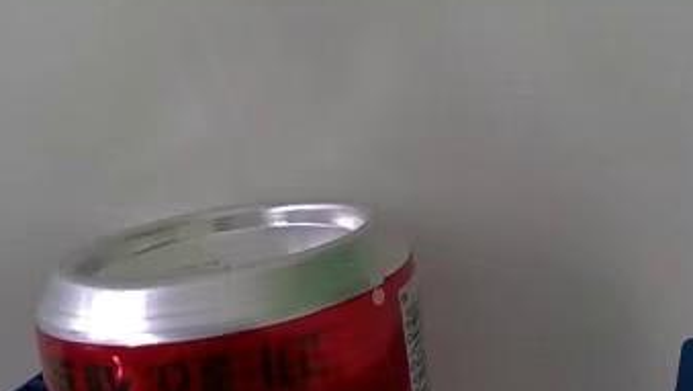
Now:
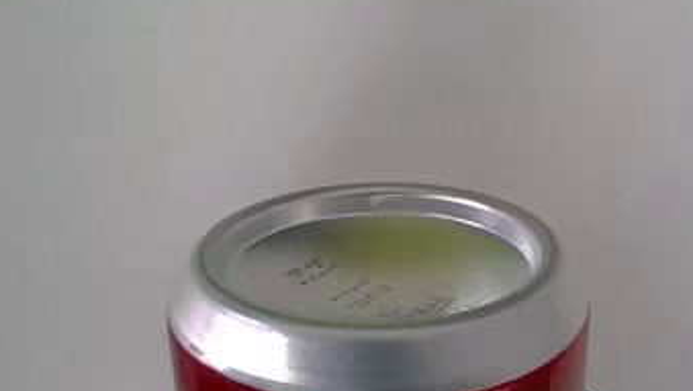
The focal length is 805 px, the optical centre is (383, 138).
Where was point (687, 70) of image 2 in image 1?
out of view
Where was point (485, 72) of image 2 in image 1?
out of view
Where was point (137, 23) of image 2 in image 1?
[576, 307]
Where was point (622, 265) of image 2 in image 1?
out of view
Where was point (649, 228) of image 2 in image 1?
out of view
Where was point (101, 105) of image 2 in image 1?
out of view
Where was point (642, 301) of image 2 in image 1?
out of view
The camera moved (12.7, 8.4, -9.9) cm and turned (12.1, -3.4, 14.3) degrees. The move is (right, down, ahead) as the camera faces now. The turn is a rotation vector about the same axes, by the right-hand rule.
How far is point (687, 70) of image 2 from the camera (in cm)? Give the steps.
In image 1: out of view, so can't triangulate
Estimated depth ≈ 23.6 cm
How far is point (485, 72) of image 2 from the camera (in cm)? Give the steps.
In image 1: out of view, so can't triangulate
Estimated depth ≈ 23.6 cm
